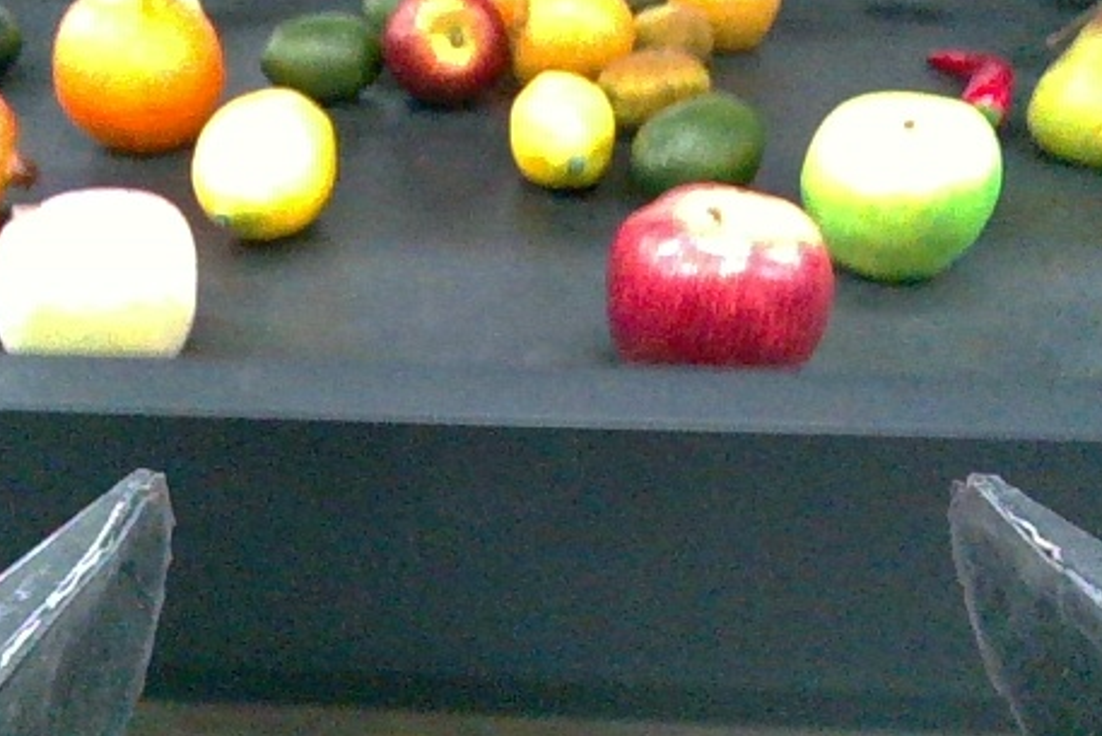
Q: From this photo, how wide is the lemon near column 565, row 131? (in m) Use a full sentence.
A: A grasp on the lemon near column 565, row 131 requires a jaw opening of about 0.058m.
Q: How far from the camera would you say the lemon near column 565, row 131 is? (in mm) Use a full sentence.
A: From where the picture was taken, the lemon near column 565, row 131 is about 512mm away.
